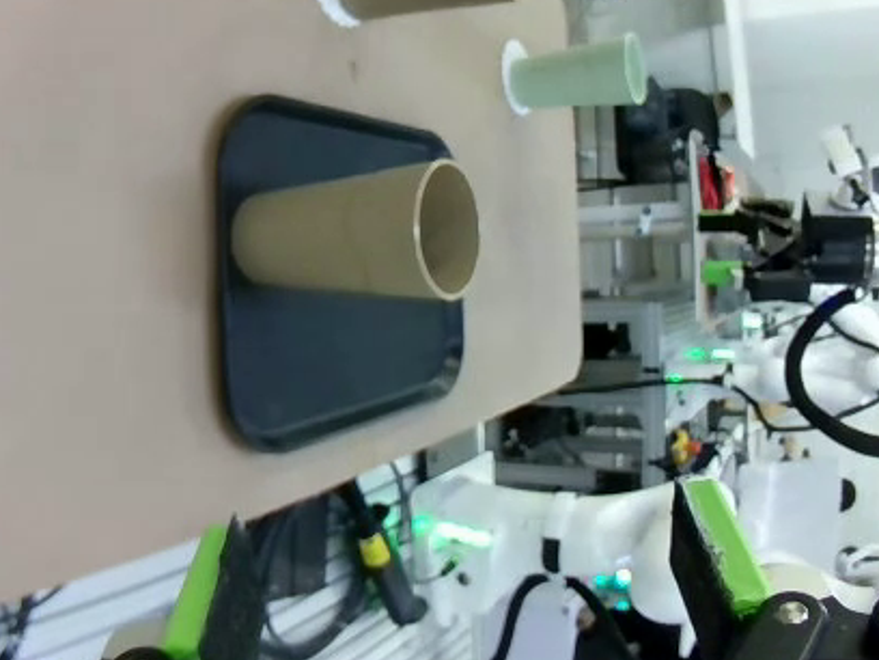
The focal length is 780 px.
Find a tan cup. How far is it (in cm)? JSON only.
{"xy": [393, 231], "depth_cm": 45.4}
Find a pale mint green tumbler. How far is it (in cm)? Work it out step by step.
Position in the image: (593, 74)
Edge pixels: (572, 49), (576, 107)
Span in the image = sqrt((576 - 572)^2 + (107 - 49)^2) = 58 px
True span ≈ 7.1 cm
Depth = focal length * true span / span in the image = 780 * 7.1 / 58 = 95.5 cm
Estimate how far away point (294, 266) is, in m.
0.511
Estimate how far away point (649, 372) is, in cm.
253.3
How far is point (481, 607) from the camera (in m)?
1.083
